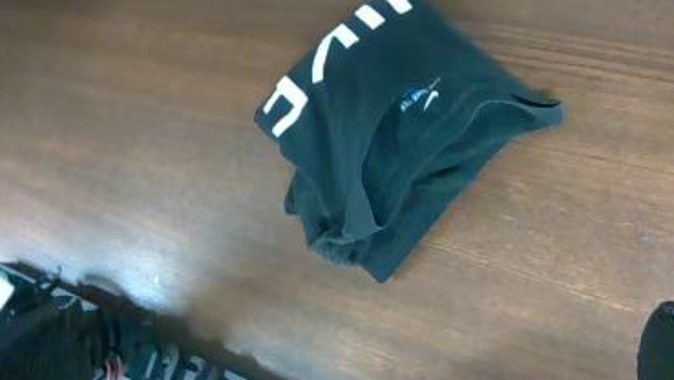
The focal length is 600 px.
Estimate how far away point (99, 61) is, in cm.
75.7
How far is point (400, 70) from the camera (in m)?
0.506
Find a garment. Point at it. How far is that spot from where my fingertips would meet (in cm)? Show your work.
Where the fingertips would meet: at (364, 330), depth ≈ 9.5 cm
Garment: at (393, 112), depth ≈ 50.3 cm
Ahead = object depth - fingertip depth = 50.3 - 9.5 = 40.8 cm
Right of the fingertips ≈ 2.4 cm
Down from the fingertips ≈ -3.5 cm
Straight-line distance = √(ahead² + right² + down²) = √(40.8² + 2.4² + (-3.5)²) = 41.0 cm
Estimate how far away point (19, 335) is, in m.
0.077
